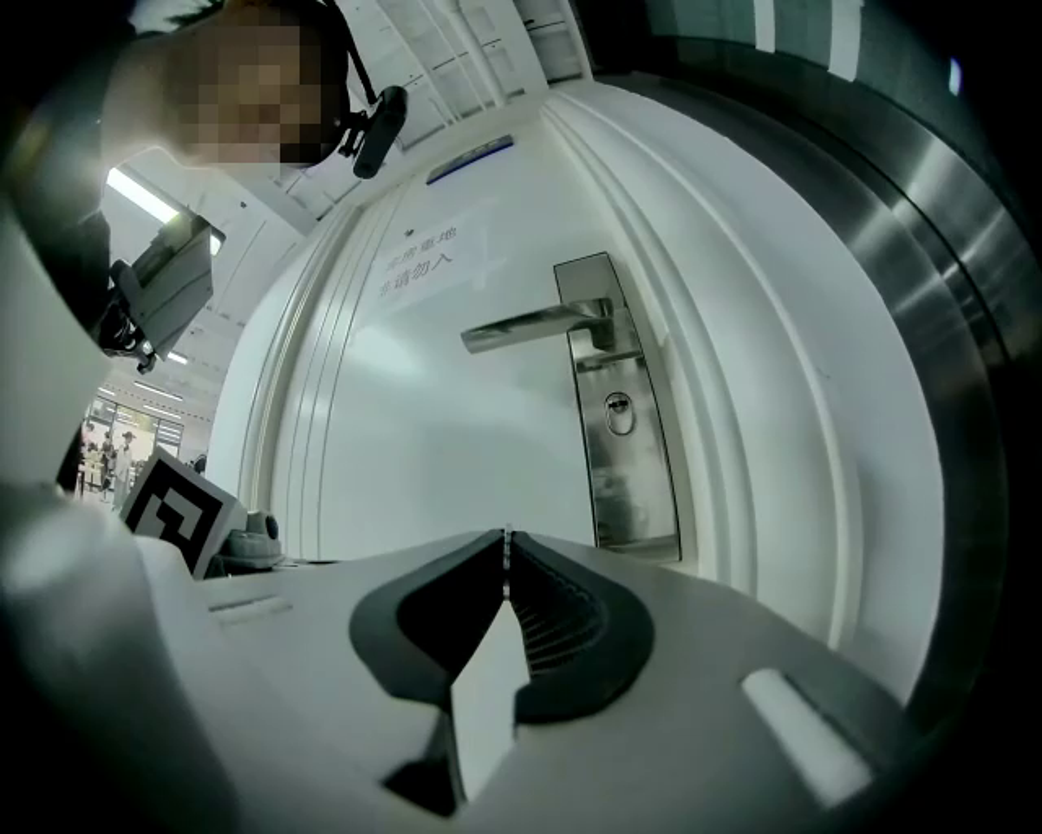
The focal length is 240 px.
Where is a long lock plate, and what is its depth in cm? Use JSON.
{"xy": [617, 416], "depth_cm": 19.8}
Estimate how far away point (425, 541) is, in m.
0.247
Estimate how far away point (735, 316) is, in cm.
14.8
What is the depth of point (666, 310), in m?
0.183
